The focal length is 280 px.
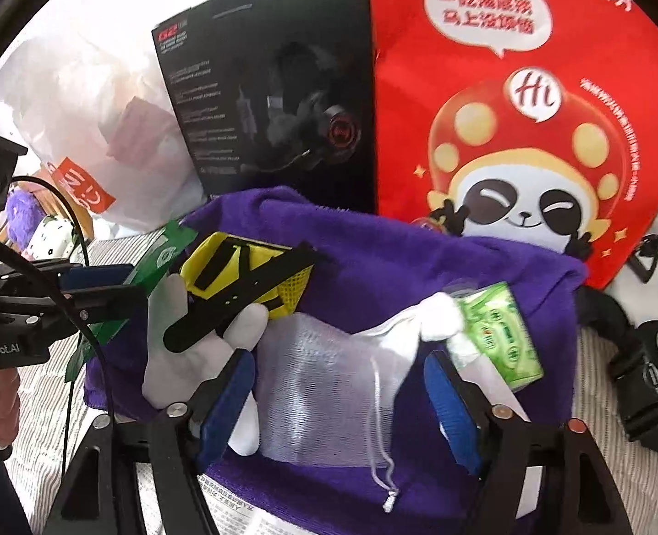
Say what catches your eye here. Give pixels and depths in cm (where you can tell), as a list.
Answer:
- towel [380, 253]: 22.2 cm
- green tissue pack [503, 335]: 14.4 cm
- black strap [242, 261]: 22.6 cm
- white mesh drawstring bag [315, 381]

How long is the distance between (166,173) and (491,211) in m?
0.327

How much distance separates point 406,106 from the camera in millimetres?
156

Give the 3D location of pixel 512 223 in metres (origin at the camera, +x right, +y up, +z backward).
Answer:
(0.131, 0.033, -0.171)

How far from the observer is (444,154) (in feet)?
0.545

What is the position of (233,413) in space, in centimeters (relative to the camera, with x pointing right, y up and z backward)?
(-3.3, -5.0, -8.4)

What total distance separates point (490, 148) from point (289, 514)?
0.236 m

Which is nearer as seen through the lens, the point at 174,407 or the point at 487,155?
the point at 174,407

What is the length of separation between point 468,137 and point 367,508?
23.0 cm

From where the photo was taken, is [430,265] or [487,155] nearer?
[487,155]

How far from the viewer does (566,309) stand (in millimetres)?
146

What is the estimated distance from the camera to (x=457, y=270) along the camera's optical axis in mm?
196

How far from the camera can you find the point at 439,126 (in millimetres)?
154

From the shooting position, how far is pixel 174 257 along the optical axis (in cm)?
14.0

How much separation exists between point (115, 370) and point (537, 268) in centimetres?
32.5

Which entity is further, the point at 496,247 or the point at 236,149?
the point at 236,149

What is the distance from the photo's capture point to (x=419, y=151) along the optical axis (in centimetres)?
17.5

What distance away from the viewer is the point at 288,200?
0.253 m
